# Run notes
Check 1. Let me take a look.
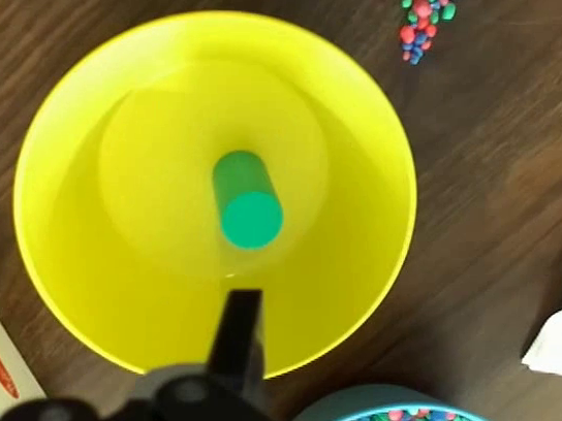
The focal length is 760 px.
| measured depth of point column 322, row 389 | 45.7 centimeters |
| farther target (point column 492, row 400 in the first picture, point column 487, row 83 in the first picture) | point column 492, row 400 in the first picture |
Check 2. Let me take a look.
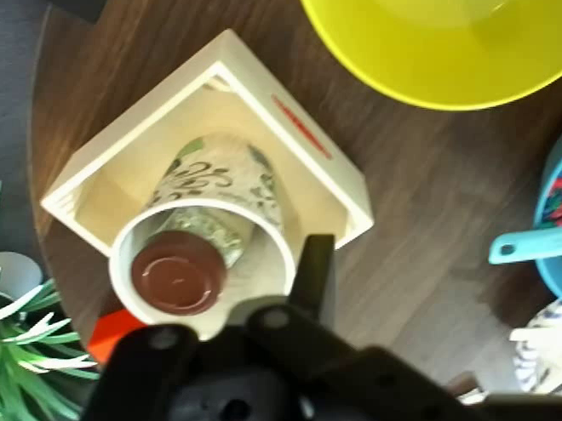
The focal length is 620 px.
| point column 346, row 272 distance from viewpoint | 47.1 centimeters |
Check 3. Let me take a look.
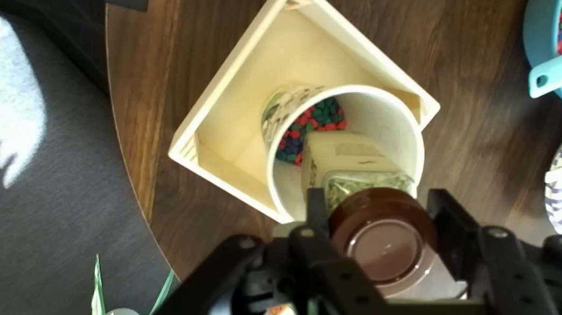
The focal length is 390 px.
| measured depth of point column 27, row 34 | 93.3 centimeters |
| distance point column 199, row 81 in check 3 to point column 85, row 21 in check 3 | 98.3 centimeters |
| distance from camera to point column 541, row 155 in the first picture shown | 42.2 centimeters |
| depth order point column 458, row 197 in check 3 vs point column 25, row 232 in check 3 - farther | point column 25, row 232 in check 3 |
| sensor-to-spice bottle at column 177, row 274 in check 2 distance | 31.2 centimeters |
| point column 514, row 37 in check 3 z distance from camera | 33.3 centimeters |
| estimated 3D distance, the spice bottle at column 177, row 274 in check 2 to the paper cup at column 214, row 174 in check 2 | 5.7 centimeters |
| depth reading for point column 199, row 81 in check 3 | 29.8 centimeters |
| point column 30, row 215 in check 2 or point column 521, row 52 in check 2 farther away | point column 30, row 215 in check 2 |
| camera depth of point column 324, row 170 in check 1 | 40.0 centimeters |
